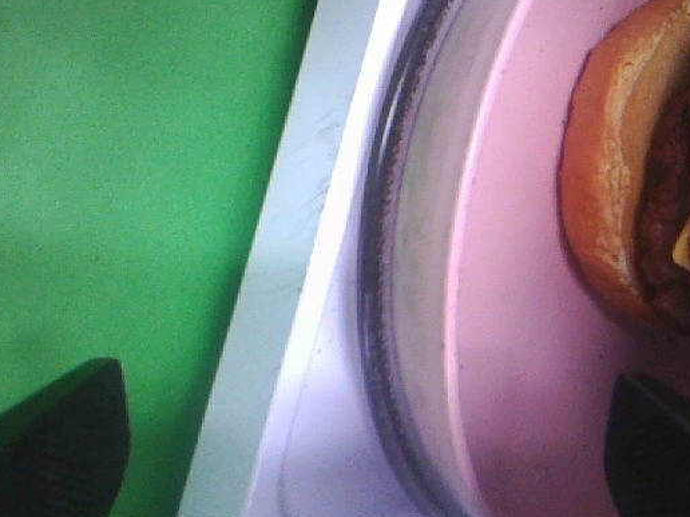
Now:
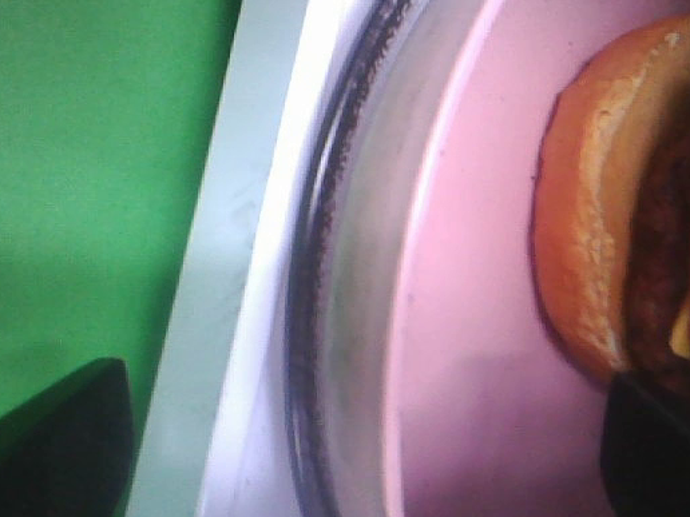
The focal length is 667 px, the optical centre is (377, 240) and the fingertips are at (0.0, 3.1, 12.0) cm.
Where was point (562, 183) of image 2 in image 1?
[589, 124]
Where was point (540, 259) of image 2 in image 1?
[566, 193]
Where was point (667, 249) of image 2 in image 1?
[674, 178]
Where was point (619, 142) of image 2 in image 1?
[639, 88]
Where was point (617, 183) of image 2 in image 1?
[635, 123]
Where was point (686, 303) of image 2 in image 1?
[687, 222]
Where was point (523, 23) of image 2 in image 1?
out of view
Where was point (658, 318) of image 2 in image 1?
[663, 236]
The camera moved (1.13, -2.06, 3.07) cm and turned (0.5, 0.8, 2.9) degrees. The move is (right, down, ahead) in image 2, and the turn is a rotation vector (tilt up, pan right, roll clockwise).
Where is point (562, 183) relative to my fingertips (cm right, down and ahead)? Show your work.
In image 1: (589, 124)
Lens distortion: small
With the camera's turn undone = (589, 124) rotated by (-0.5, -0.8, -2.9) degrees = (573, 120)
Shift in y = 120 - 183 = -63 px
Pixels from centre = 120 - 240 = -120 px
Depth = (focal length × move down - pixels from centre × move ahead) / shift = (667 × (-2.06) - (-120) × 3.07) / (-63) = (-1374.02 - (-368.4)) / (-63) = -1005.62 / (-63) = 16.0 cm
Right of the camera = (x - centre x) × depth / focal length = (562 - 377) × 16.0 / 667 = 4.4 cm
Down from the camera = (y - centre y) × depth / focal length = (183 - 240) × 16.0 / 667 = -1.4 cm
From the fingertips = (right, down, depth) - fingertips = (4.4, -1.4, 16.0) - (0.0, 3.1, 12.0) = (4.4, -4.5, 4.0) cm
Between the fingers? no
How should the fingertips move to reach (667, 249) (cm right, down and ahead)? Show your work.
In image 1: (674, 178)
Lens distortion: small
With the camera's turn undone = (674, 178) rotated by (-0.5, -0.8, -2.9) degrees = (659, 170)
Shift in y = 170 - 249 = -79 px
Pixels from centre = 170 - 240 = -70 px
Depth = (focal length × move down - pixels from centre × move ahead) / shift = (667 × (-2.06) - (-70) × 3.07) / (-79) = (-1374.02 - (-214.9)) / (-79) = -1159.12 / (-79) = 14.7 cm
Right of the camera = (x - centre x) × depth / focal length = (667 - 377) × 14.7 / 667 = 6.4 cm
Down from the camera = (y - centre y) × depth / focal length = (249 - 240) × 14.7 / 667 = 0.2 cm
From the fingertips = (right, down, depth) - fingertips = (6.4, 0.2, 14.7) - (0.0, 3.1, 12.0) = (6.4, -2.9, 2.7) cm
Between the fingers? no
